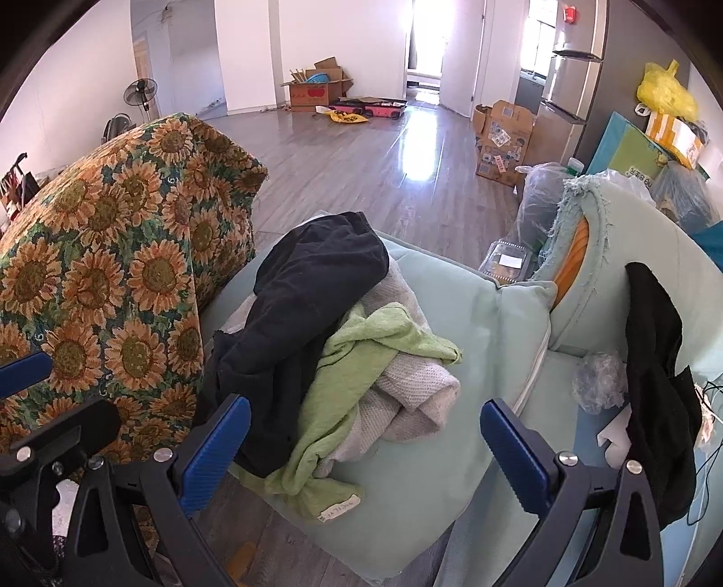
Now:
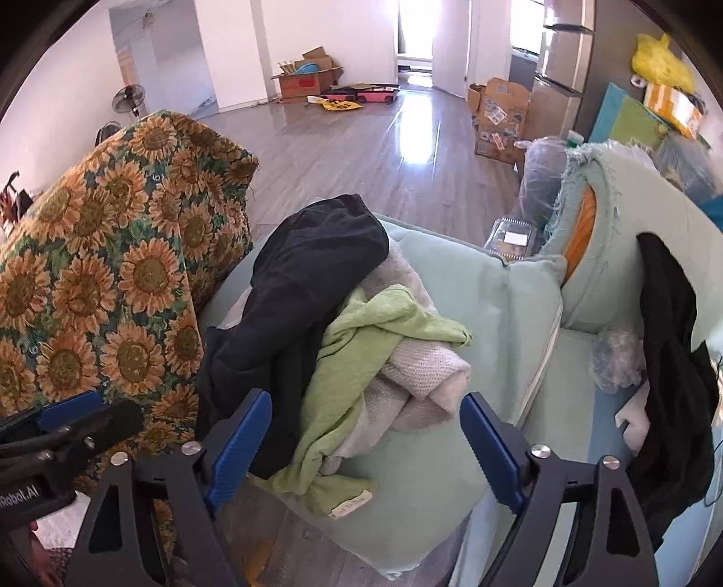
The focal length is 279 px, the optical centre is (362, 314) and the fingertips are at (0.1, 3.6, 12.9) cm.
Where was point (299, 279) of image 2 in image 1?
[305, 291]
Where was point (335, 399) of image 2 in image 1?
[332, 407]
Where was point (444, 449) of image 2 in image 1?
[430, 460]
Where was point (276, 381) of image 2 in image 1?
[278, 386]
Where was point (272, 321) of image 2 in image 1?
[279, 330]
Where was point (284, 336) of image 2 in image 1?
[288, 344]
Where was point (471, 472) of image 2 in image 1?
[457, 485]
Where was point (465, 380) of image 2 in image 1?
[454, 395]
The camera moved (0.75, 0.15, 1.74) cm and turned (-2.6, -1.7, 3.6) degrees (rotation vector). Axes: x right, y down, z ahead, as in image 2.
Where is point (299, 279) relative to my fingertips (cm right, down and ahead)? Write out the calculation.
In image 1: (305, 291)
Lens distortion: small
With the camera's turn undone = (305, 291) rotated by (2.6, 1.7, -3.6) degrees = (312, 282)
Disparity in x = 312 - 299 = 13 px
Pixels from centre = 312 - 362 = -50 px
Depth = (focal length * move right - pixels from centre * move ahead) / disparity = (279 * 0.75 - (-50) * 1.74) / 13 = (209.25 - (-87)) / 13 = 296.25 / 13 = 22.8 cm
Right of the camera = (x - centre x) * depth / focal length = (299 - 362) * 22.8 / 279 = -5.1 cm
Down from the camera = (y - centre y) * depth / focal length = (279 - 314) * 22.8 / 279 = -2.9 cm
From the fingertips = (right, down, depth) - fingertips = (-5.1, -2.9, 22.8) - (0.1, 3.6, 12.9) = (-5.2, -6.5, 9.9) cm
If I closed now, would that point be between the fingertips? no
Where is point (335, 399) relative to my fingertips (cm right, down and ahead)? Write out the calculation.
In image 1: (332, 407)
Lens distortion: small
With the camera's turn undone = (332, 407) rotated by (2.6, 1.7, -3.6) degrees = (346, 394)
Disparity in x = 346 - 335 = 11 px
Pixels from centre = 346 - 362 = -16 px
Depth = (focal length * move right - pixels from centre * move ahead) / disparity = (279 * 0.75 - (-16) * 1.74) / 11 = (209.25 - (-27.84)) / 11 = 237.09 / 11 = 21.6 cm
Right of the camera ≈ -2.1 cm
Down from the camera ≈ 6.7 cm
From the fingertips = (right, down, depth) - fingertips = (-2.1, 6.7, 21.6) - (0.1, 3.6, 12.9) = (-2.2, 3.1, 8.7) cm
If I closed now, would that point be between the fingertips? no
